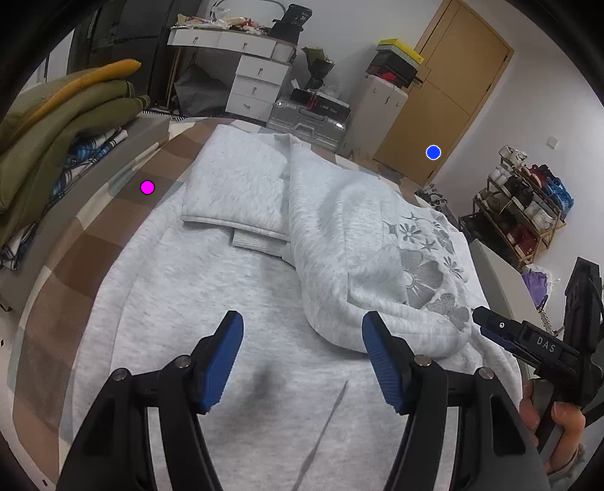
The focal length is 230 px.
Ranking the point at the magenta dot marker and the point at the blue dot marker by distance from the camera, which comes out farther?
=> point at the blue dot marker
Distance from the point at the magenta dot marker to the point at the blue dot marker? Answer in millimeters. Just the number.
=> 2522
